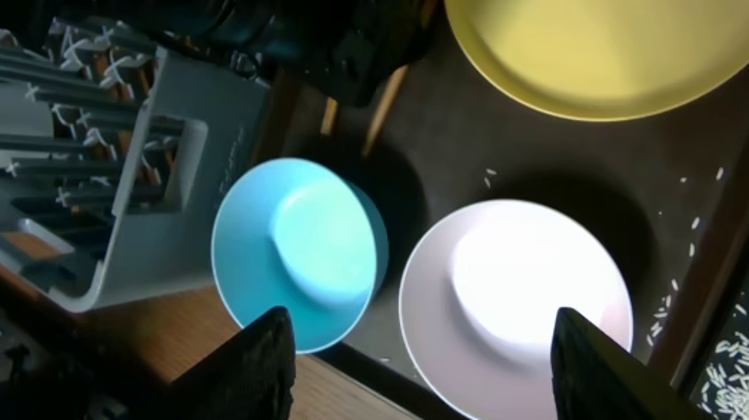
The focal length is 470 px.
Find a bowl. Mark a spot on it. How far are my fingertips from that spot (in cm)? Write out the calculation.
Where the fingertips would meet: pixel (416, 348), depth ≈ 9.5 cm
Bowl: pixel (509, 263), depth ≈ 27.3 cm
Ahead = object depth − fingertip depth = 27.3 − 9.5 = 17.8 cm
Right of the fingertips ≈ 5.4 cm
Down from the fingertips ≈ 1.5 cm
Straight-line distance = √(ahead² + right² + down²) = √(17.8² + 5.4² + 1.5²) = 18.7 cm
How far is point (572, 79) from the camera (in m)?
0.27
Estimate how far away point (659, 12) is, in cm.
25.4
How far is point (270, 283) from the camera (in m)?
0.33
